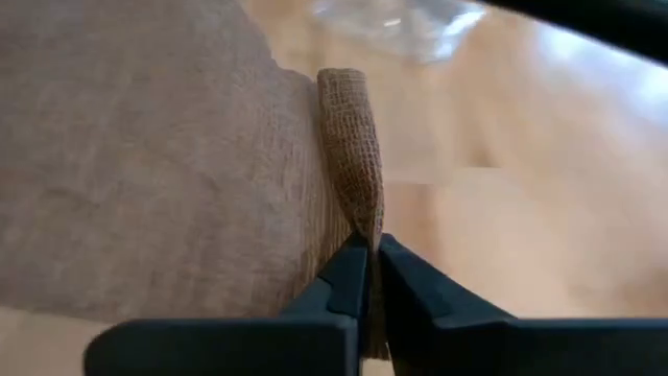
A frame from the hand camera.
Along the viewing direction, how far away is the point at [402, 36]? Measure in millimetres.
350 mm.

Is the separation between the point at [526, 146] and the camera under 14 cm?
No.

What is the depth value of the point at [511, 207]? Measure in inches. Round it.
9 in.

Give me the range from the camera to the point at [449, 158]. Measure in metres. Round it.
0.25 m.

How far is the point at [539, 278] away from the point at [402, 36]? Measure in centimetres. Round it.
27 cm.

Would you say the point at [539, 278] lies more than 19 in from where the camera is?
No.

